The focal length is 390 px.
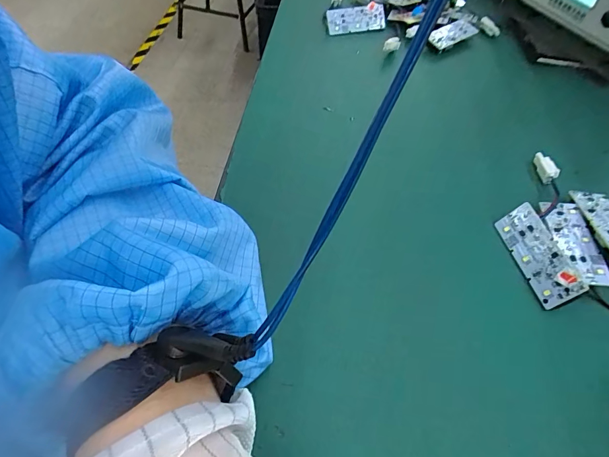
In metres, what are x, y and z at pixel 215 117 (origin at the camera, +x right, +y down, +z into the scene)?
(-0.366, -0.458, 1.593)

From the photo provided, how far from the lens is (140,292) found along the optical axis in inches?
4.98

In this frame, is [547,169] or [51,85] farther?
[547,169]

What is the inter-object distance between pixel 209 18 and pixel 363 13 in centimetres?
180.8

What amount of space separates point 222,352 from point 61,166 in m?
0.158

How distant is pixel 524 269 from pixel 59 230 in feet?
0.839

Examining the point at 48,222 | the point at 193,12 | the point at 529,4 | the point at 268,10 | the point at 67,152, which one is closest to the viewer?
the point at 48,222

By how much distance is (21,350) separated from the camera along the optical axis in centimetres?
13.7

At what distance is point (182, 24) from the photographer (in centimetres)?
203.3

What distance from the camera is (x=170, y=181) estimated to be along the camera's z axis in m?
0.217

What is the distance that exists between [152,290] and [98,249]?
0.130ft

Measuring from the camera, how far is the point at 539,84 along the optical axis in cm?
40.8

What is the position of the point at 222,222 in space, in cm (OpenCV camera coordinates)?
(-4.3, -0.3, 20.0)

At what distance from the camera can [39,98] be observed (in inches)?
7.48

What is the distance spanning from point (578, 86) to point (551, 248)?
27.1 cm

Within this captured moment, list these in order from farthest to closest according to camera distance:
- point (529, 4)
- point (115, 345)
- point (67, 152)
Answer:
point (529, 4)
point (67, 152)
point (115, 345)

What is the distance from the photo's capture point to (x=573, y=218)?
0.821ft

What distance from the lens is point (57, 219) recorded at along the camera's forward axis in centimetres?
18.8

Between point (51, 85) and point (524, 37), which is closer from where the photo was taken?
point (51, 85)

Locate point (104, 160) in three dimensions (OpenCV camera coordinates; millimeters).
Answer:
(-104, -35, 200)

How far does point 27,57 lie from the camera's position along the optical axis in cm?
18.7

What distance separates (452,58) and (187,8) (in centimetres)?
200.3

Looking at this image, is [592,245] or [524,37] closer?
[592,245]
